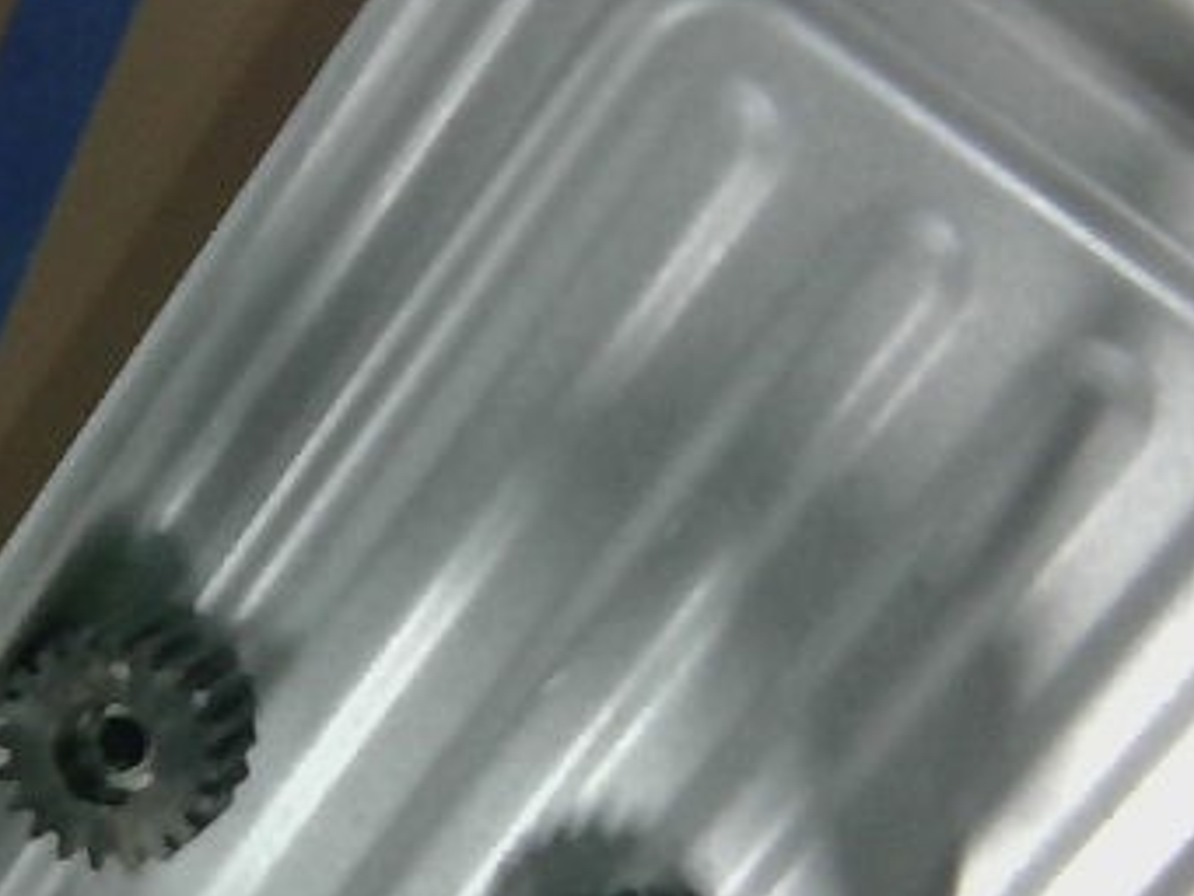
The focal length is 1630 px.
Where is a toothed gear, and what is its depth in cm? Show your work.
Position in the image: (124, 726)
Endpoints: (1, 768), (248, 721)
Apparent size = √((248 − 1)² + (768 − 721)²) = 251 px
Real size ≈ 2.2 cm
Depth = focal length × real size ÷ apparent size = 1630 × 2.2 ÷ 251 = 14.3 cm
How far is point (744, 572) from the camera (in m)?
0.147
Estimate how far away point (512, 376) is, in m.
0.145
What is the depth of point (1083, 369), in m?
0.142
